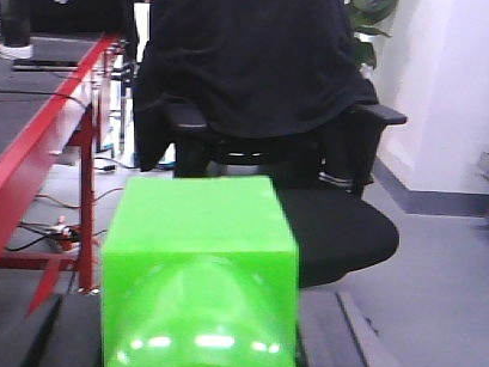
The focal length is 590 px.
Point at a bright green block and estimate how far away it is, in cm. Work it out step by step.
Position in the image: (200, 250)
Edges: (102, 326), (295, 326)
Span in pixels = 295 - 102 = 193 px
Physical span ≈ 2.9 cm
Depth = focal length · physical span / span in pixels = 590 · 2.9 / 193 = 8.9 cm
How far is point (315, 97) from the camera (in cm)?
169.2
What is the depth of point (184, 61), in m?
1.588
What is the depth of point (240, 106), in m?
1.647
